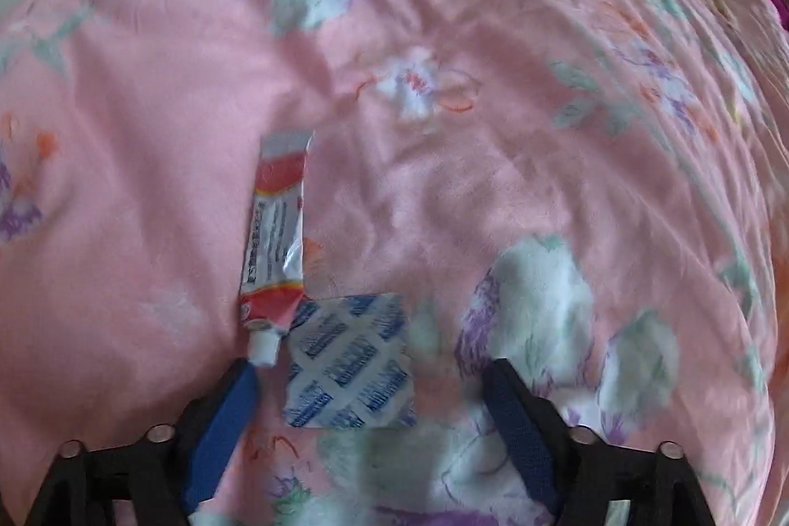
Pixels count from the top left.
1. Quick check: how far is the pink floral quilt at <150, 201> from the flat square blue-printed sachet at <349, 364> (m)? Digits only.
0.100
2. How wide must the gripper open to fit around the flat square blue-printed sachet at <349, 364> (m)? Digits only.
0.040
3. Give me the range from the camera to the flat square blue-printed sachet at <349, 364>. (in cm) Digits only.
10.8
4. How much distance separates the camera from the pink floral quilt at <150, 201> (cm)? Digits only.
11.7
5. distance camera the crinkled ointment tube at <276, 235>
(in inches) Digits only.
4.6
